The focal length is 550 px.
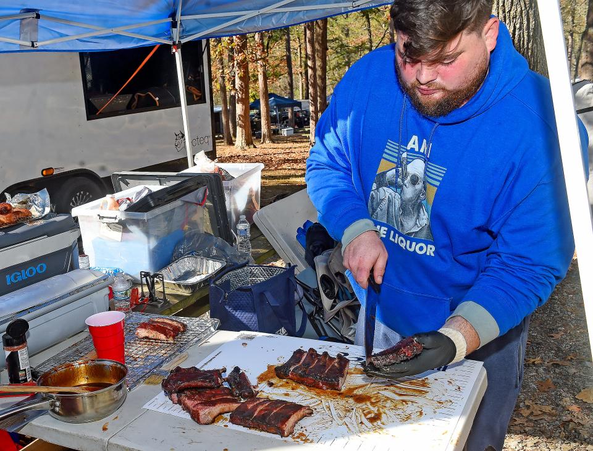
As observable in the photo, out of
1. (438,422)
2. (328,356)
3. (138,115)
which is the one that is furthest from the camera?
(138,115)

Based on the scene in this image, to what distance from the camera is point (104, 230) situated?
13.2 feet

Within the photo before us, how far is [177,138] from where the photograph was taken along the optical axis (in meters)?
8.76

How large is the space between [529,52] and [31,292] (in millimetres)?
4754

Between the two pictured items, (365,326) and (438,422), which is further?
(365,326)

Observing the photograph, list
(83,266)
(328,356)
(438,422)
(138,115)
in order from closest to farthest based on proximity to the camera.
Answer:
(438,422) → (328,356) → (83,266) → (138,115)

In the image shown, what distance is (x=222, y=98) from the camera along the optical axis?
21812 mm

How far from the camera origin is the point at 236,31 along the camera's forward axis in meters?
6.82

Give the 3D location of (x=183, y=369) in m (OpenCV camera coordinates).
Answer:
(-0.46, 0.58, 2.21)

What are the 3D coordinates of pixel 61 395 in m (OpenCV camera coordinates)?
(-0.82, 0.59, 1.90)

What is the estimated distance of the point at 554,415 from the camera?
13.5ft

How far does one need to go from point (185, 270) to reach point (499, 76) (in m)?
2.72

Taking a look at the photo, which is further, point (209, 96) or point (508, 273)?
point (209, 96)

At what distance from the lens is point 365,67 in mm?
2574

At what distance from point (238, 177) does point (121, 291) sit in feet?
7.69

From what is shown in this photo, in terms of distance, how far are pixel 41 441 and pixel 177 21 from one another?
4785 mm

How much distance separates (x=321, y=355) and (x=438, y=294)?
590 mm

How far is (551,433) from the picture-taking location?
389cm

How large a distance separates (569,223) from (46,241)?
2.41 meters

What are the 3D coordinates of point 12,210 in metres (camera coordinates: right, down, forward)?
(-1.53, -0.08, 2.96)

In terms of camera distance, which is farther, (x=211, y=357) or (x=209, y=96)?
(x=209, y=96)

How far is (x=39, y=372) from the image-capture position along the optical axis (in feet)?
7.57

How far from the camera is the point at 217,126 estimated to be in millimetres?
28000
